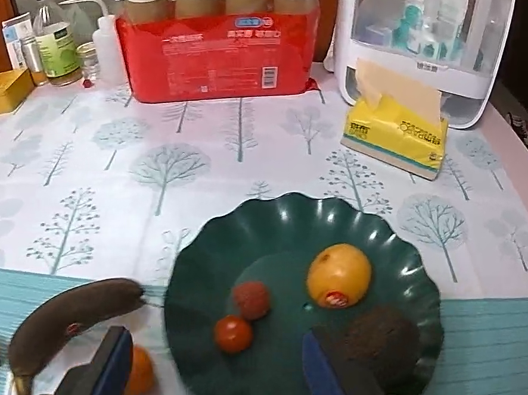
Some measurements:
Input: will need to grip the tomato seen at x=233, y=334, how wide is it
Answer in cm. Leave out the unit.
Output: 3.0
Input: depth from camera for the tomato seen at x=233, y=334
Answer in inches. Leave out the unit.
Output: 10.9
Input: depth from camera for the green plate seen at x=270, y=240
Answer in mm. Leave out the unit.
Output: 355
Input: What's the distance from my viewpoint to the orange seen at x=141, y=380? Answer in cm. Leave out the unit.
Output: 25.5
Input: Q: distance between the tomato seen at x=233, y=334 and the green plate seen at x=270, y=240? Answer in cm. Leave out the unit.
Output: 11.4
